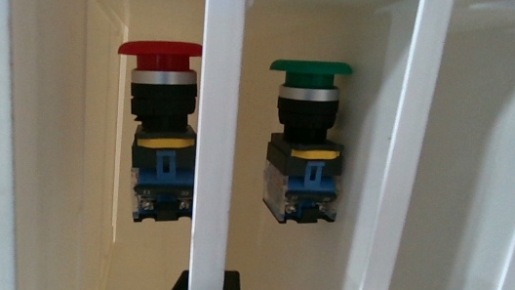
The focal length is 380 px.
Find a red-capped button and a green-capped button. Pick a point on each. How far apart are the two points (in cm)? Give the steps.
Red-capped button: pixel (157, 56), depth ≈ 16.1 cm
Green-capped button: pixel (311, 75), depth ≈ 17.4 cm
Difference in the image plane ≈ 6.9 cm
Depth difference = 17.4 - 16.1 = 1.3 cm
Straight-line distance = sqrt(difference in the image plane^2 + depth difference^2) = sqrt(6.9^2 + 1.3^2) = 7.0 cm
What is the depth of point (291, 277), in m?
0.231
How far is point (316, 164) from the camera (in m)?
0.178
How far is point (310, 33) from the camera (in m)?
0.208
